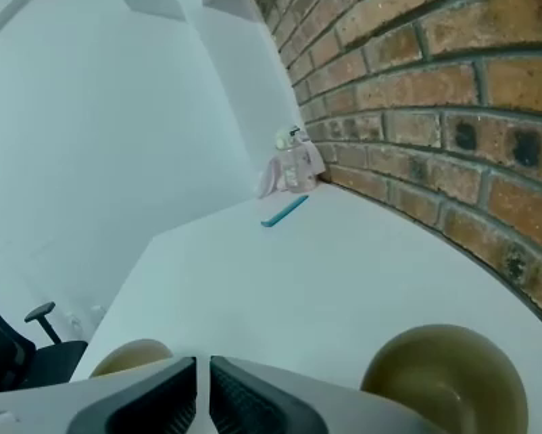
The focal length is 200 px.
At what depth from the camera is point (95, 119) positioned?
606 mm

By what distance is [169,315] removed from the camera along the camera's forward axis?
0.856ft

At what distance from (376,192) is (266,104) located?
42.5 centimetres

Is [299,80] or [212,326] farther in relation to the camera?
[299,80]

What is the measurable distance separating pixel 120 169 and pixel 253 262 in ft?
2.39

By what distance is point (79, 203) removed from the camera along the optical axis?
671mm

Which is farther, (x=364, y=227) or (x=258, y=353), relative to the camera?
(x=364, y=227)

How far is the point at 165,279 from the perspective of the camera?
1.188 feet

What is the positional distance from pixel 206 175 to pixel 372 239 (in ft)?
2.13

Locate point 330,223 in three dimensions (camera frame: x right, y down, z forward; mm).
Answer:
(117, 11, 416)

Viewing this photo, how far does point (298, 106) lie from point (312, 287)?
58.6 cm

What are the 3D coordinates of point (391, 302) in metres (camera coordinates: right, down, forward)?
(0.142, 0.089, 0.219)

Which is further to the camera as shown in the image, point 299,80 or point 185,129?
point 185,129

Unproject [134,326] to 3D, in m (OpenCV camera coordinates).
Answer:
(-0.212, 0.174, 0.244)

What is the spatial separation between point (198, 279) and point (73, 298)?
1.18m

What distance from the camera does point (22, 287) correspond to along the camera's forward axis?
63.6 cm

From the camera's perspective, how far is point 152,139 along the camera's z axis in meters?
0.70

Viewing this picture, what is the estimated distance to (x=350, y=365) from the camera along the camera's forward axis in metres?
0.16

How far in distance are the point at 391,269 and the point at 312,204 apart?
0.919 ft

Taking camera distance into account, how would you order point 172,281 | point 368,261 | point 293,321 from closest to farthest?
1. point 293,321
2. point 368,261
3. point 172,281

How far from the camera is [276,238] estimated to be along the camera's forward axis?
41.1cm

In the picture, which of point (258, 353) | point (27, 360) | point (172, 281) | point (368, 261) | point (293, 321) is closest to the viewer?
point (258, 353)

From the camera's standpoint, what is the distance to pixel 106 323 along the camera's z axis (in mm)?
254
